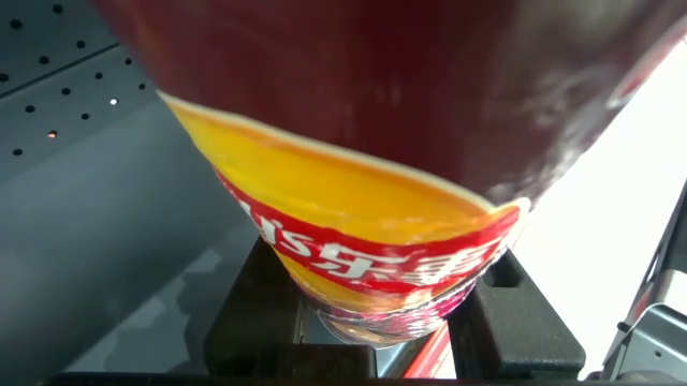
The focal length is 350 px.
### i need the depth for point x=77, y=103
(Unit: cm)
26 cm

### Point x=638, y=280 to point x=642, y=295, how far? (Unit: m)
0.03 m

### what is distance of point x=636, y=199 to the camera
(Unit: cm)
45 cm

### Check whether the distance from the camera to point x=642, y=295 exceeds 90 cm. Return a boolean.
false

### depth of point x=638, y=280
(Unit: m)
0.39 m

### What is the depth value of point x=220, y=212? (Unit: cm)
27 cm

